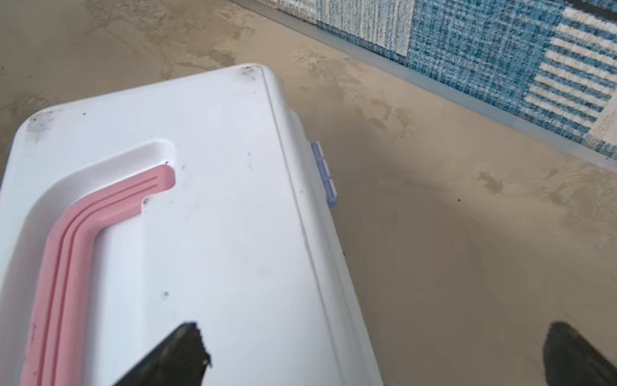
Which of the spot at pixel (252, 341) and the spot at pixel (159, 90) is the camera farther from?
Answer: spot at pixel (159, 90)
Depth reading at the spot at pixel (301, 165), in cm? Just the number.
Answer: 19.3
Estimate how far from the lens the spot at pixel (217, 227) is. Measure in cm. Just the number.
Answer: 17.8
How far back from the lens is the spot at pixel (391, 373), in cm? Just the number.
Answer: 25.7
